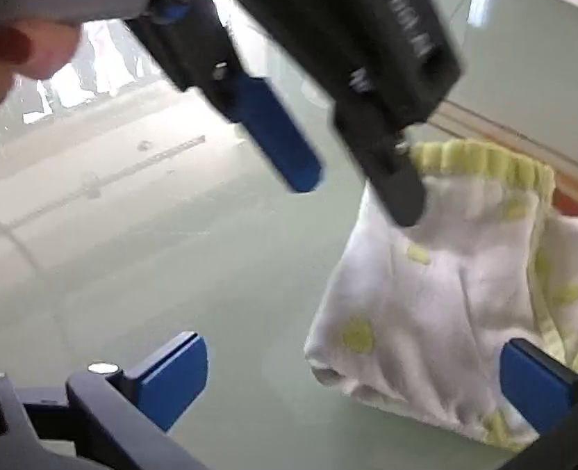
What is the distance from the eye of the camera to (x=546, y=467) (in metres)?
0.058

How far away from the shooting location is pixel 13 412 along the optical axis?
0.074 m

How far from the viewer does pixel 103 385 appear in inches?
3.48

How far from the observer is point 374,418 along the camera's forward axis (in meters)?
0.195

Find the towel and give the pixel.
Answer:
(454, 305)

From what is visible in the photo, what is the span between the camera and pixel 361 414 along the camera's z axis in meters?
0.197

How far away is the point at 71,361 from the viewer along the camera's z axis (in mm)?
213

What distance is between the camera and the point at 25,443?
0.215 feet

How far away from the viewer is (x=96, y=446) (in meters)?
0.075
